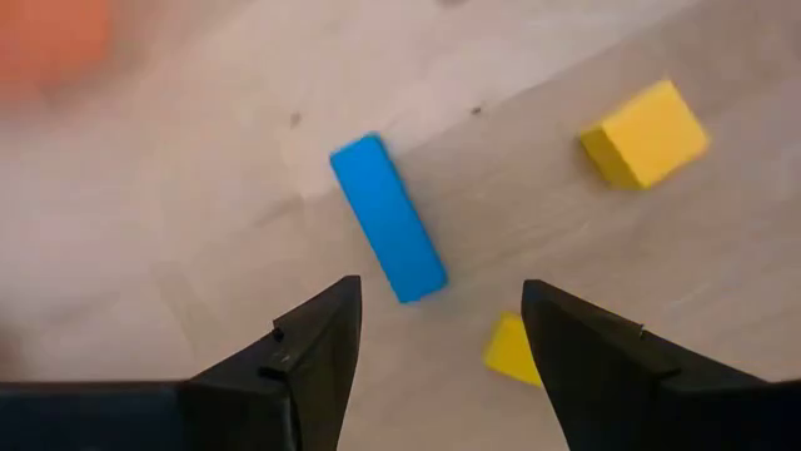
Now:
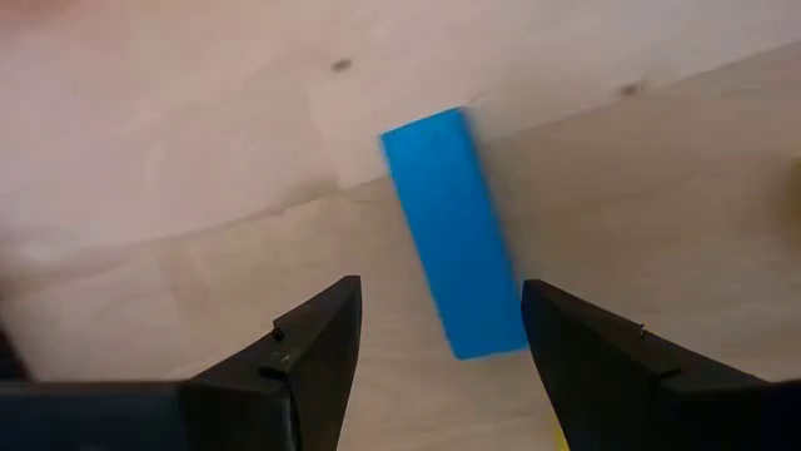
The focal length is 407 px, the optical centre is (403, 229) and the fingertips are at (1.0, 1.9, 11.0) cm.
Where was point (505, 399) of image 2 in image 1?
[438, 331]
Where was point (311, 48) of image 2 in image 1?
[275, 105]
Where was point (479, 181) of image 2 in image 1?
[398, 183]
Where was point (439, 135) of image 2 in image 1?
[365, 151]
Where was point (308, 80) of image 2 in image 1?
[274, 130]
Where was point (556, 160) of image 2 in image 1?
[443, 160]
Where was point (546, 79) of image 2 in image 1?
[425, 110]
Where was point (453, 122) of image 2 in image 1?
[372, 141]
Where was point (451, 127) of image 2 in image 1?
[371, 145]
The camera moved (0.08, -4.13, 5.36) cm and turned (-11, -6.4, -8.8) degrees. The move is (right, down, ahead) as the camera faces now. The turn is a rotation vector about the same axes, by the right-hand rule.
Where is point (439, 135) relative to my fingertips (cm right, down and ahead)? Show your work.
Same point in image 1: (365, 151)
Lens distortion: small
Corrected for the turn = (365, 151) rotated by (11, 6.4, 8.8) degrees = (429, 65)
Parallax in y = 65 - 135 = -70 px
Pixels from centre = 65 - 229 = -164 px
Depth = (focal length * move down - pixels from centre * move ahead) / parallax = (407 * (-4.13) - (-164) * 5.36) / (-70) = (-1680.91 - (-879.04)) / (-70) = -801.87 / (-70) = 11.5 cm
Right of the camera = (x - centre x) * depth / focal length = (439 - 403) * 11.5 / 407 = 1.0 cm
Down from the camera = (y - centre y) * depth / focal length = (135 - 229) * 11.5 / 407 = -2.7 cm
From the fingertips = (right, down, depth) - fingertips = (1.0, -2.7, 11.5) - (1.0, 1.9, 11.0) = (0.0, -4.6, 0.5) cm
Between the fingers? no
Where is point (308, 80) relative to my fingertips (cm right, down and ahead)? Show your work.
Same point in image 1: (274, 130)
Lens distortion: small
Corrected for the turn = (274, 130) rotated by (11, 6.4, 8.8) degrees = (338, 30)
Parallax in y = 30 - 80 = -50 px
Pixels from centre = 30 - 229 = -199 px
Depth = (focal length * move down - pixels from centre * move ahead) / parallax = (407 * (-4.13) - (-199) * 5.36) / (-50) = (-1680.91 - (-1066.64)) / (-50) = -614.27 / (-50) = 12.3 cm
Right of the camera = (x - centre x) * depth / focal length = (308 - 403) * 12.3 / 407 = -2.9 cm
Down from the camera = (y - centre y) * depth / focal length = (80 - 229) * 12.3 / 407 = -4.5 cm
From the fingertips = (right, down, depth) - fingertips = (-2.9, -4.5, 12.3) - (1.0, 1.9, 11.0) = (-3.9, -6.4, 1.3) cm
Between the fingers? no
